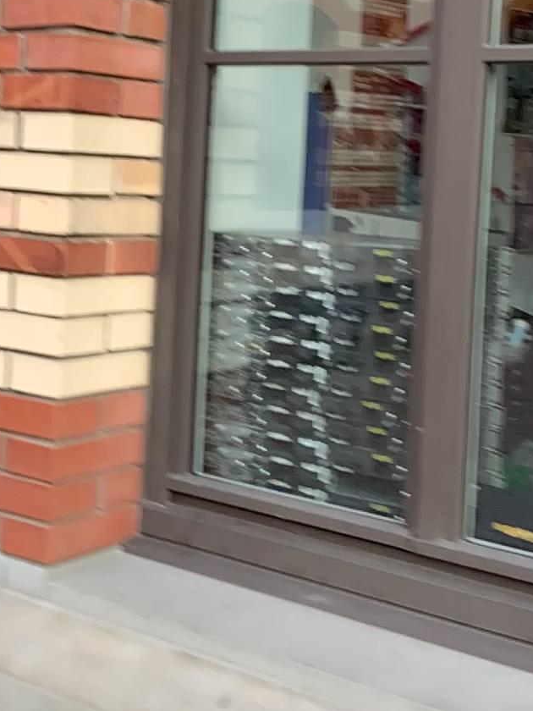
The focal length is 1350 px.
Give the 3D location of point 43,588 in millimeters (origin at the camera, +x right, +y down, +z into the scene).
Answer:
(-373, 387, 2294)

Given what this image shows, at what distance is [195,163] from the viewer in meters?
2.40

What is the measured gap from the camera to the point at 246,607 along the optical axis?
7.28 feet

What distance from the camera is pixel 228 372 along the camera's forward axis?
2.49 m

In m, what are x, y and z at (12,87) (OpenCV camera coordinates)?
(-0.45, -0.47, 2.33)

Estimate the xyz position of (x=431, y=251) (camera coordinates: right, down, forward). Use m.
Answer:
(0.27, -0.17, 2.27)

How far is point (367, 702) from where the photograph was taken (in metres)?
1.95

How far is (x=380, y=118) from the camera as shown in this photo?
157 inches

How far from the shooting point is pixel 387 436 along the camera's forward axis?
241 centimetres

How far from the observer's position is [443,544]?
7.10 ft

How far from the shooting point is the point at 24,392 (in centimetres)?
237

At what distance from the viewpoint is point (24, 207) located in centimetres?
234
